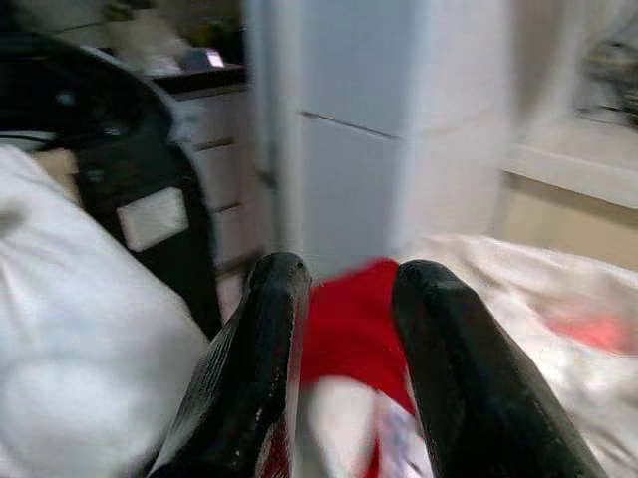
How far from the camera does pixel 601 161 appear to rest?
1.478 feet

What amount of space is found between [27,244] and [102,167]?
11.3cm

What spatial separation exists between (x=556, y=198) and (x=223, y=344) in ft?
1.722

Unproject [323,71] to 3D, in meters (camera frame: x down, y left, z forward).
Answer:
(-0.149, -0.004, 0.368)

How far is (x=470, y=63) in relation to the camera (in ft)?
1.150

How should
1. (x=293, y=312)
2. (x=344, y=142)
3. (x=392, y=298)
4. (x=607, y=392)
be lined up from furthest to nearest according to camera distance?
(x=344, y=142)
(x=607, y=392)
(x=392, y=298)
(x=293, y=312)

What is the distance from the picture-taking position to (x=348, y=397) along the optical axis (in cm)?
25.3

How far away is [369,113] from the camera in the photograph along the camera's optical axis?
0.349 meters

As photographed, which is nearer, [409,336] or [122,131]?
[409,336]

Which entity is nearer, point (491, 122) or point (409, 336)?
point (409, 336)

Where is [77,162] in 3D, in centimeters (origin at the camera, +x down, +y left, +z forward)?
(-6.4, 21.8, 36.1)

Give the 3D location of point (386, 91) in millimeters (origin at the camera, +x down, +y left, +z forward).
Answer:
(-117, -55, 329)

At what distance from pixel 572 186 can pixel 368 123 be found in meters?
0.276

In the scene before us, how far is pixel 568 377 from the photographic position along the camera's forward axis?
0.305 metres

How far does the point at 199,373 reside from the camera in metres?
0.065

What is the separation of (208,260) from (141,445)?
0.250 meters

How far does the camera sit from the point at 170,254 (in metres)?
0.457

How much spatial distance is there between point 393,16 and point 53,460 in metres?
0.403

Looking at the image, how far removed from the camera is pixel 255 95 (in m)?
0.429

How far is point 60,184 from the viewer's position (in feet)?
1.160

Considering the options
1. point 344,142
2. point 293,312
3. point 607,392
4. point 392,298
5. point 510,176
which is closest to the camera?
point 293,312

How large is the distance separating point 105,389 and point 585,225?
519 mm
